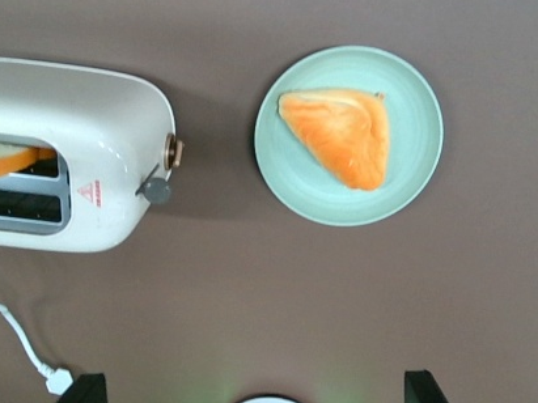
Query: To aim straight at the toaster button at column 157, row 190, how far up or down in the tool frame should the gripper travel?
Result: Jog 21 mm up.
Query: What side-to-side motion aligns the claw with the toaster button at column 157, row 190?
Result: My estimate is 107 mm left.
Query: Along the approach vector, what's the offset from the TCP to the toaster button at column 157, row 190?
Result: About 282 mm.
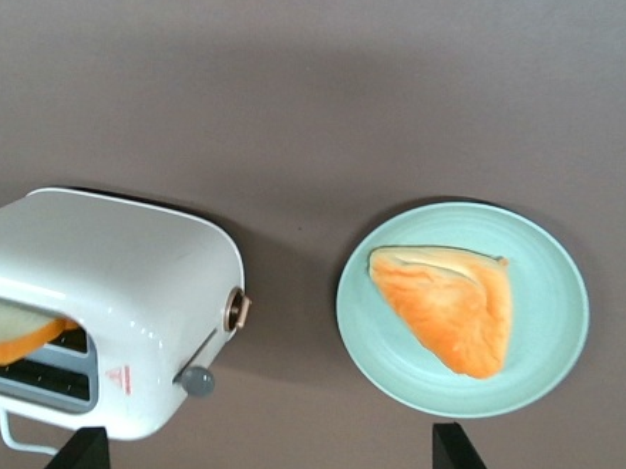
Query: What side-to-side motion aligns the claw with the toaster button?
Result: My estimate is 72 mm left.
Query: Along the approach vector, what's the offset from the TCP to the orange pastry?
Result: About 264 mm.
